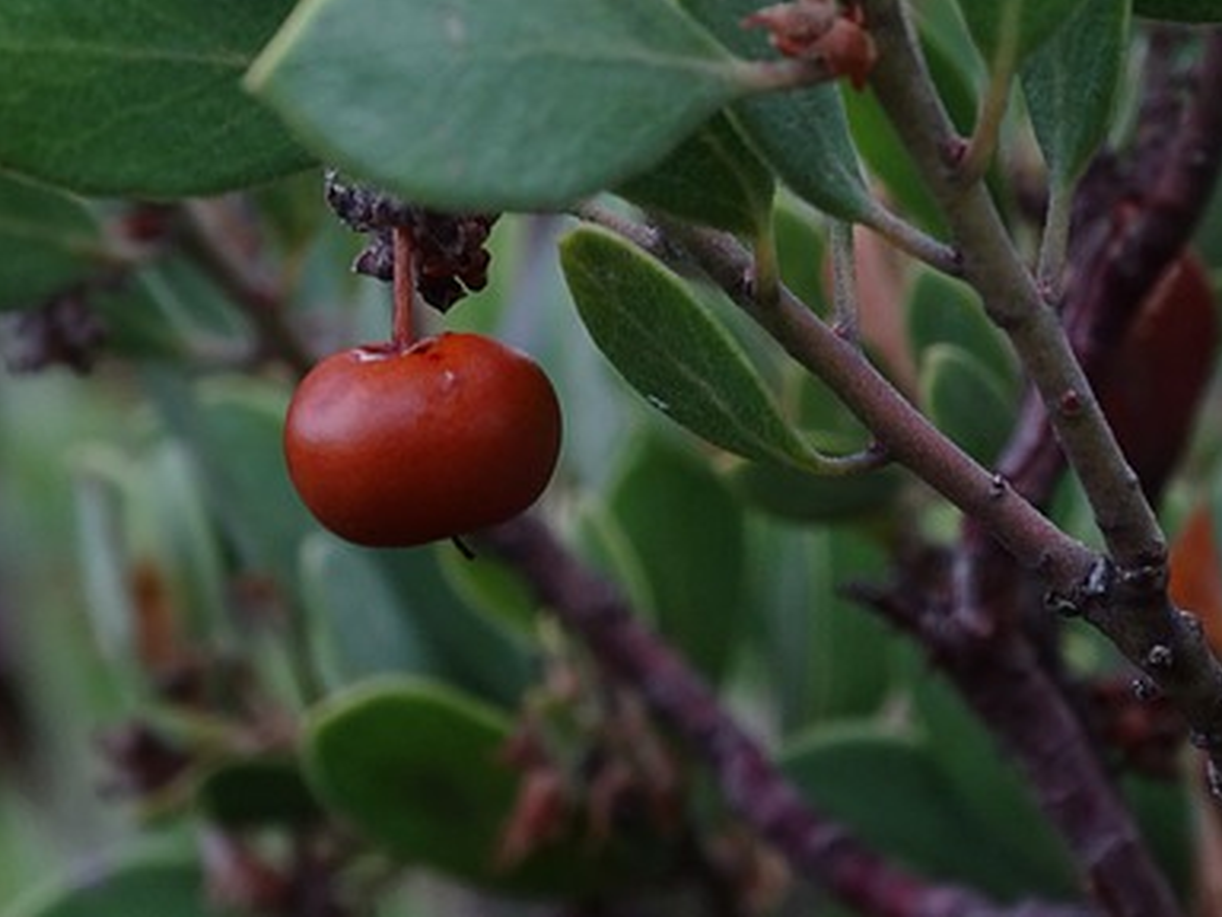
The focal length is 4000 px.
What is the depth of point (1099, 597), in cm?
15.1
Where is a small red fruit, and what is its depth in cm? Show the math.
Location: (421, 437)
Edge pixels: (287, 460), (561, 418)
Size in pixels = √((561 - 287)² + (460 - 418)²) = 277 px
Physical size ≈ 1.1 cm
Distance from the camera = focal length × physical size / size in pixels = 4000 × 1.1 / 277 = 15.9 cm
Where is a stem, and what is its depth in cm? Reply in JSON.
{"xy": [1000, 272], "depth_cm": 14.3}
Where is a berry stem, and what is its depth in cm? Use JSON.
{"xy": [402, 288], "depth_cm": 15.6}
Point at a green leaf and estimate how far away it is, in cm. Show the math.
Location: (494, 62)
Edge pixels: (265, 55), (743, 74)
Size in pixels = √((743 - 265)² + (74 - 55)²) = 478 px
Physical size ≈ 1.6 cm
Distance from the camera = focal length × physical size / size in pixels = 4000 × 1.6 / 478 = 13.4 cm
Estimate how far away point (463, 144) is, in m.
0.131
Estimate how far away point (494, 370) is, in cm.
15.4
